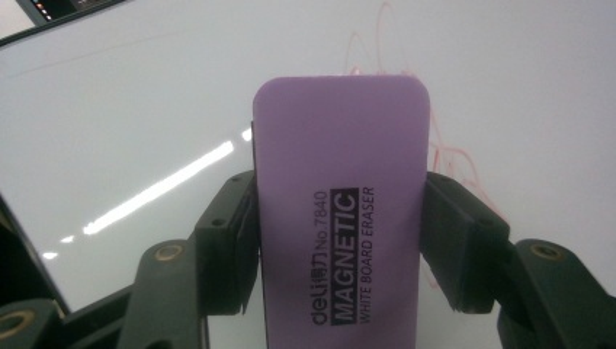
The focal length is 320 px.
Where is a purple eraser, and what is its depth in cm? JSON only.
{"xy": [340, 125], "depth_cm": 8.4}
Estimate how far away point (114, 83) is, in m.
0.154
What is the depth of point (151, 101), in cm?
15.7
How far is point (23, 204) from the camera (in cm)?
14.1
